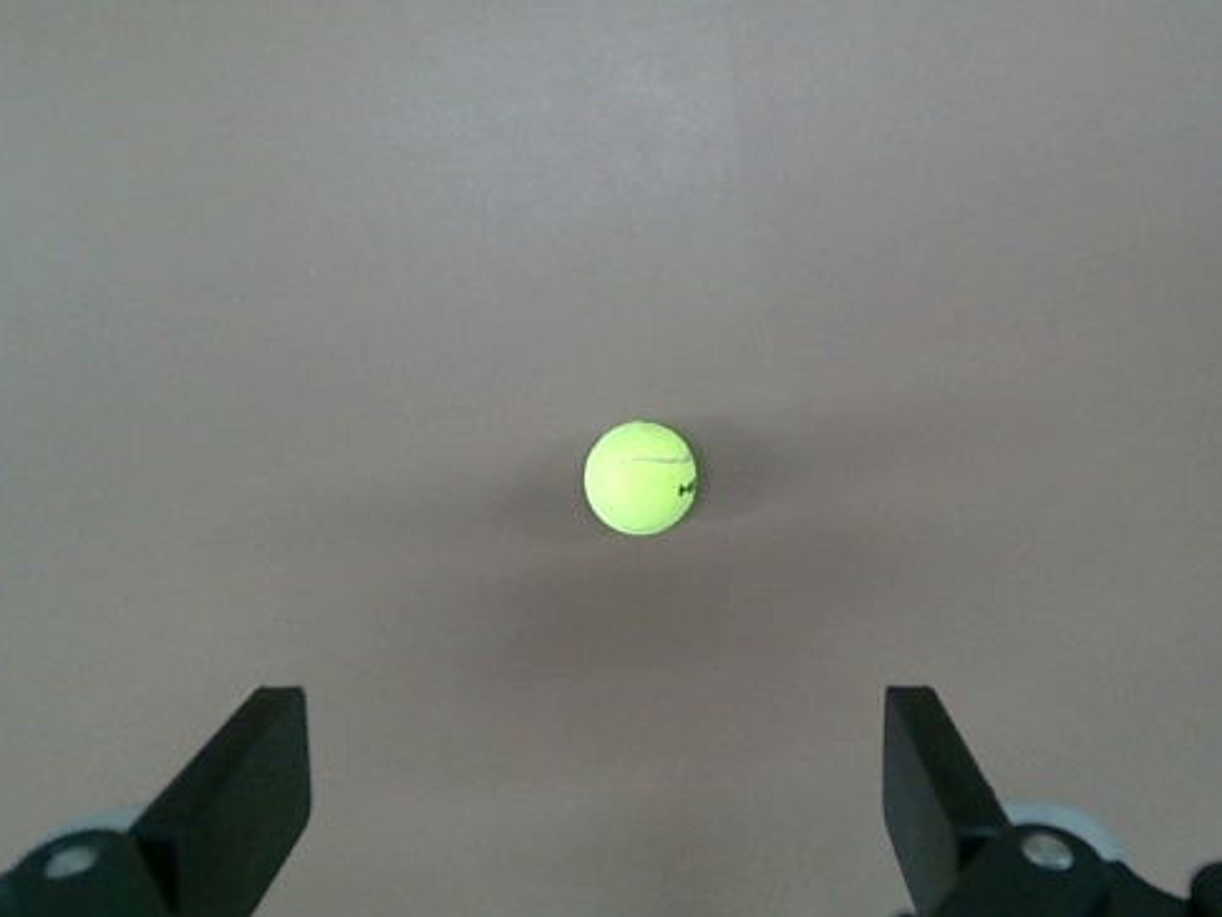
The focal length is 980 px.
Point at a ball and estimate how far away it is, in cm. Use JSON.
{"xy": [638, 467], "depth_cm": 55.3}
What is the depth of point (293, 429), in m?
0.60
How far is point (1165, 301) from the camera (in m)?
0.60
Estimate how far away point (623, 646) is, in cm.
61.8
